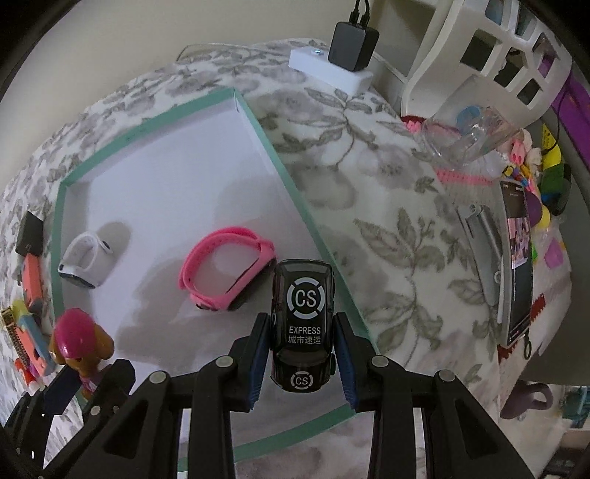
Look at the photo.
Report the depth value at the spot at pixel (413, 382). Roughly is fine. Reply in plain English.
From the look of it, the spot at pixel (413, 382) is 7 centimeters from the camera.
I want the depth gap: how far behind the spot at pixel (170, 383) is the spot at pixel (151, 228)? Roughly is fine. Reply in plain English.
The additional distance from the camera to the spot at pixel (151, 228), beyond the spot at pixel (170, 383), is 9 centimeters.
Give the depth of the spot at pixel (157, 160) relative to the camera. Roughly is fine. Reply in plain English.
The range from the camera to the spot at pixel (157, 160) is 17 centimeters.
Relative to the camera, is the spot at pixel (142, 306) nearer than the spot at pixel (327, 90)? (Y/N)
Y
Report the point-to-point distance between the spot at pixel (142, 306) and the spot at pixel (151, 228). Roughly is fine. Reply in plain English.
Straight-line distance, the spot at pixel (142, 306) to the spot at pixel (151, 228): 6 centimeters.
